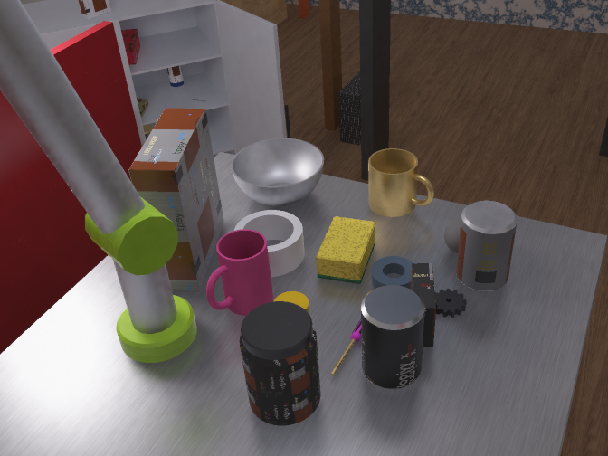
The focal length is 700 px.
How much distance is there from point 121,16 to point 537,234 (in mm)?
1590

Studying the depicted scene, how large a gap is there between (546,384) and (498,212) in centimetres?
23.6

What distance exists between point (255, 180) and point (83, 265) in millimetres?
395

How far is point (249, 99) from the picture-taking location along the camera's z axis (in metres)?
2.349

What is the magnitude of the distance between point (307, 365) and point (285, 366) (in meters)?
0.030

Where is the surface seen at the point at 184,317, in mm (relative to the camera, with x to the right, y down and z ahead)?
(-156, 116, 917)

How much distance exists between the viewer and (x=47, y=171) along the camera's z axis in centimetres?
120.8

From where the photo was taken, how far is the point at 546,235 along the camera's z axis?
1.058m

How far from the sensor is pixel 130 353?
899mm

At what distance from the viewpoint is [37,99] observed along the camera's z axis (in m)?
0.661

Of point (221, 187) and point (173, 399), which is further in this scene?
point (221, 187)

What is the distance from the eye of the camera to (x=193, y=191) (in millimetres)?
964

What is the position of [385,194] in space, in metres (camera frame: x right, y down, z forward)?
(0.130, -0.054, 1.097)

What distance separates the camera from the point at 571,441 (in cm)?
170.6

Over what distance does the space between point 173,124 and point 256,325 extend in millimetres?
355

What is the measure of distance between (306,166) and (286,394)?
20.65 inches

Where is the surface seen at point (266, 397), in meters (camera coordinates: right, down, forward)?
(-0.042, 0.189, 0.779)

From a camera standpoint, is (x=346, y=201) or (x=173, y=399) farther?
(x=346, y=201)

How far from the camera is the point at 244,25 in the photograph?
217.4cm

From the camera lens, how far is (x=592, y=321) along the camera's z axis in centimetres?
202.4
